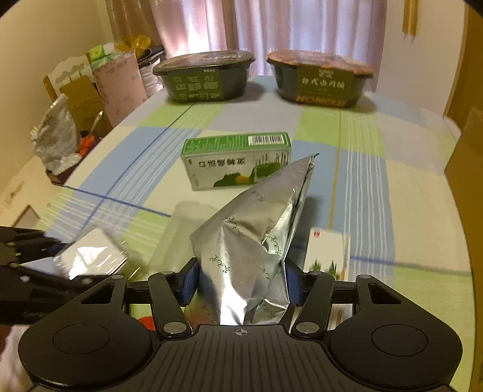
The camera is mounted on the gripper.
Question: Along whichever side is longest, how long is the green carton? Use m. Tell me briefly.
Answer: About 0.115m.

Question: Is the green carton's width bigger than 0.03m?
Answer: yes

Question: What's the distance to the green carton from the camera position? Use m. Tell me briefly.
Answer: That's 0.235m.

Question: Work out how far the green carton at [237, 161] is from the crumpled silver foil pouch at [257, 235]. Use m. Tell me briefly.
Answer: Straight line: 0.126m.

